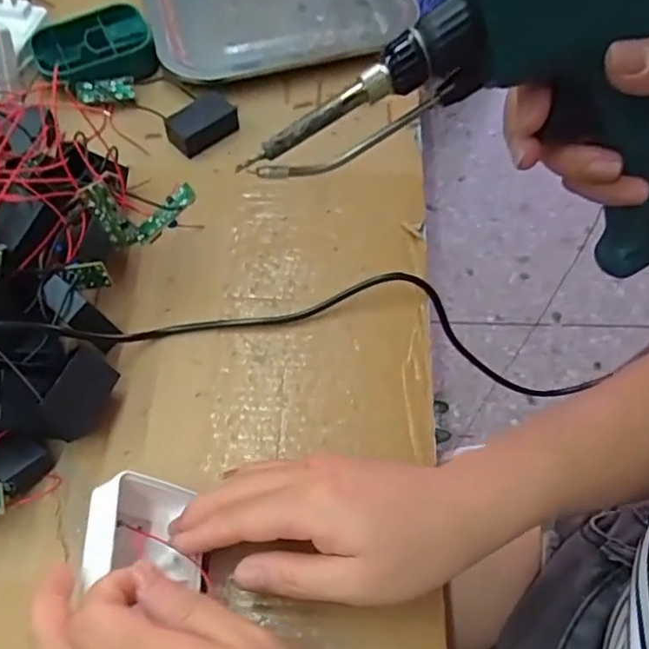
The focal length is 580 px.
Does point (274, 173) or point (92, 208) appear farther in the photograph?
point (92, 208)

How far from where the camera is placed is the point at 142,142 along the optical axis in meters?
0.470

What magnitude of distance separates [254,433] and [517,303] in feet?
3.964

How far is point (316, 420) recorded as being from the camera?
335 millimetres

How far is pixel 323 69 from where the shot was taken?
0.508 m

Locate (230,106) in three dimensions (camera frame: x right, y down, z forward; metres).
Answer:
(-0.074, -0.158, 0.476)

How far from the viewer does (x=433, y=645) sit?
264mm

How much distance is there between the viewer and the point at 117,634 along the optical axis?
0.189 metres

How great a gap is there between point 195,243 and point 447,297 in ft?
3.538

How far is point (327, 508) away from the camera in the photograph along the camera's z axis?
23.3 cm

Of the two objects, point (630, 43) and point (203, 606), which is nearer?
point (203, 606)

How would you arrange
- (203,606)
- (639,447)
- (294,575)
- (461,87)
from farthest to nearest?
1. (639,447)
2. (461,87)
3. (294,575)
4. (203,606)

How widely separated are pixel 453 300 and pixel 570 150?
1.141 m

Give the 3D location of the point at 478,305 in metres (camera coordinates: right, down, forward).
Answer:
(0.354, -0.029, 1.416)

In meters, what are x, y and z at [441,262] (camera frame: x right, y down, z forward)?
(0.279, -0.132, 1.486)

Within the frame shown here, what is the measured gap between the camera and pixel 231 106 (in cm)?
47.7

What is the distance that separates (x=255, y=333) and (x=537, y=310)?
1152 mm

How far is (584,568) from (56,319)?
0.379 m

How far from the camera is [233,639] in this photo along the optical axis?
198 millimetres

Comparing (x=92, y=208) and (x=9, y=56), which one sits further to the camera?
(x=9, y=56)

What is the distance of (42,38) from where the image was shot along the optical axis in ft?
1.694

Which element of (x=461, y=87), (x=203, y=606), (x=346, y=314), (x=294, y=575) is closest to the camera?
(x=203, y=606)

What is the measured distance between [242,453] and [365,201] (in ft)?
0.676
